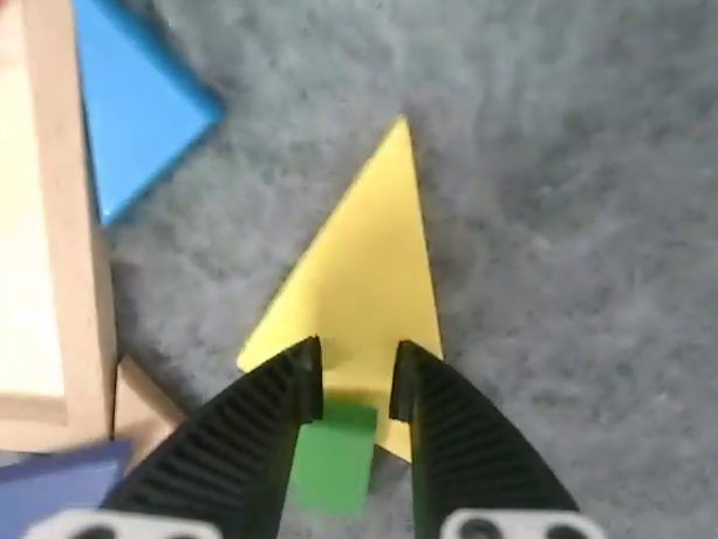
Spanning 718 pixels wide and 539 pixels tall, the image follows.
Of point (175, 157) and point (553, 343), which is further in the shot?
point (553, 343)

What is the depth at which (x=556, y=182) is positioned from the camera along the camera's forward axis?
115 millimetres

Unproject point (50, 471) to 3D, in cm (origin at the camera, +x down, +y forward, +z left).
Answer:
(4.7, 12.5, 7.2)

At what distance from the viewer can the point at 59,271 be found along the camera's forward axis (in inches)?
4.43

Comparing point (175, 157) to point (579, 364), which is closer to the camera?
point (175, 157)

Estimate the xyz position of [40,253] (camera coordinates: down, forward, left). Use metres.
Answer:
(-0.004, 0.118, 0.071)

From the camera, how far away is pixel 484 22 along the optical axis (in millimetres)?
103

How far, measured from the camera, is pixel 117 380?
0.126 meters

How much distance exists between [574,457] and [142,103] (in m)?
0.134

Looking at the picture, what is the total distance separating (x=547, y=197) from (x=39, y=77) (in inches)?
4.09

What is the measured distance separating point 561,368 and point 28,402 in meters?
0.131

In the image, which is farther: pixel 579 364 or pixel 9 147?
pixel 579 364

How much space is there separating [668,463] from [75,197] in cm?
15.8

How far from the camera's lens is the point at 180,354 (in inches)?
5.20

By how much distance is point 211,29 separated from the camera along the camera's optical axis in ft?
0.339

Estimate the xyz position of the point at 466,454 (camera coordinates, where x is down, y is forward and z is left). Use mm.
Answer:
(31, 90, -18)

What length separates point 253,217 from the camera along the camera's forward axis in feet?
0.388

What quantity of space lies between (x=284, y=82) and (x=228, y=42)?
1.3cm

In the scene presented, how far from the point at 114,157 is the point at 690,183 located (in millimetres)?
119

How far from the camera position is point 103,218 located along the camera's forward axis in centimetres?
11.0

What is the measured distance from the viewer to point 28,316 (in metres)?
0.124
